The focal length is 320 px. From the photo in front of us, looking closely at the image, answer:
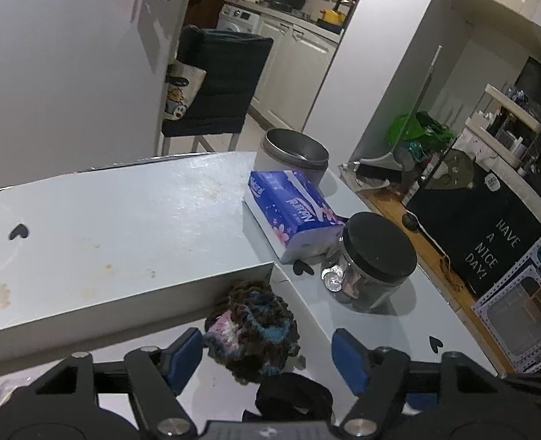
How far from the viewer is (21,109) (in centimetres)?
70.2

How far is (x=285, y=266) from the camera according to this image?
381 millimetres

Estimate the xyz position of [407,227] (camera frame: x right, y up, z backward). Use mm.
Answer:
(704, -26, -1520)

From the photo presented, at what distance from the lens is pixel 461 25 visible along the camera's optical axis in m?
1.28

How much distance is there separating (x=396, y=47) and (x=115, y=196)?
1532 millimetres

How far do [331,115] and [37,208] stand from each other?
1.72m

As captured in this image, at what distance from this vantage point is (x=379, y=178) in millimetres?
1663

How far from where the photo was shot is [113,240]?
0.33 meters

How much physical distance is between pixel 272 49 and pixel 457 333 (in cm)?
225.5

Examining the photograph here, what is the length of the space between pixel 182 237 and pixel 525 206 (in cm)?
138.9

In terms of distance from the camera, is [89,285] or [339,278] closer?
[89,285]

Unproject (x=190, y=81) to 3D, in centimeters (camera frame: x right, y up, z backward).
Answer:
(-28.6, 51.6, -105.2)

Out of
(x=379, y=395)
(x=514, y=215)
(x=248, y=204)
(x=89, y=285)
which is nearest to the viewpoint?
(x=379, y=395)

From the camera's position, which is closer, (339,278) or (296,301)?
(296,301)

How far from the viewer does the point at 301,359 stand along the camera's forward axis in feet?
0.94

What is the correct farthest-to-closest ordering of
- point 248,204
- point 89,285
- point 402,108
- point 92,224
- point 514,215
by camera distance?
point 402,108
point 514,215
point 248,204
point 92,224
point 89,285

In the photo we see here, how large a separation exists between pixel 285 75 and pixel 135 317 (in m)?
2.14

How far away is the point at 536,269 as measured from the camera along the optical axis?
0.95m

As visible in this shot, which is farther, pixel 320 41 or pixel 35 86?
pixel 320 41

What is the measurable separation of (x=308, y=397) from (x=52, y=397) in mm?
216

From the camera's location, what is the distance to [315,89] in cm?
186.3

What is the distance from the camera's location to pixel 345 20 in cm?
160.1

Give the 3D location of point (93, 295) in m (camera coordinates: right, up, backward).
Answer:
(-0.177, -0.070, -0.272)
